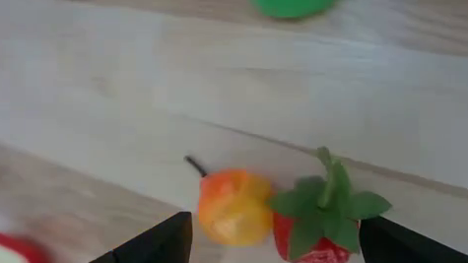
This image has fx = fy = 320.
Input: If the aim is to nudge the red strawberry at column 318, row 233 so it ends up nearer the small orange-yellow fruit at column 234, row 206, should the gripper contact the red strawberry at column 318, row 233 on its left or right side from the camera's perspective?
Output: Right.
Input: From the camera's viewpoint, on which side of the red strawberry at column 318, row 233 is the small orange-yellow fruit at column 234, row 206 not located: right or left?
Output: Right.
